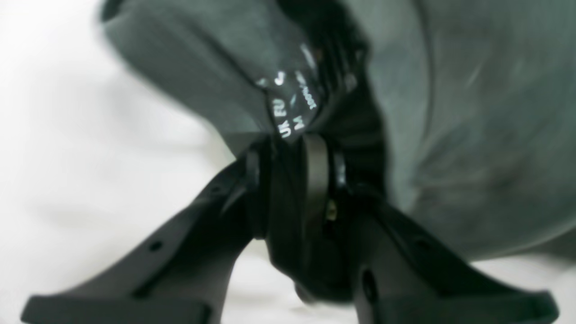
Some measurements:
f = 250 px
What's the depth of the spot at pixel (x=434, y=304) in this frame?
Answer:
Depth: 4.1 centimeters.
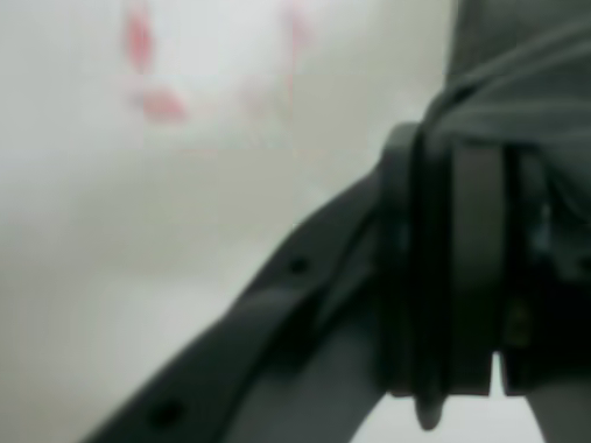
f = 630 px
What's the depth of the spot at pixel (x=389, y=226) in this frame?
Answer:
Depth: 9.1 centimeters.
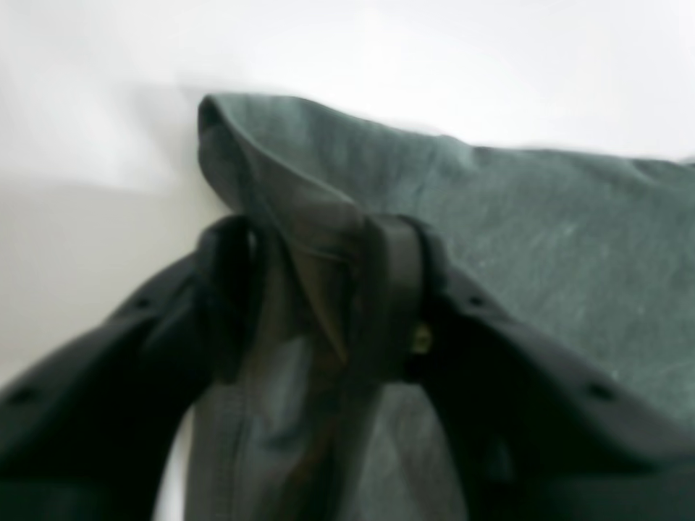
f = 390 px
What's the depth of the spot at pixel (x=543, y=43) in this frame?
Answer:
Depth: 14.1 centimeters.
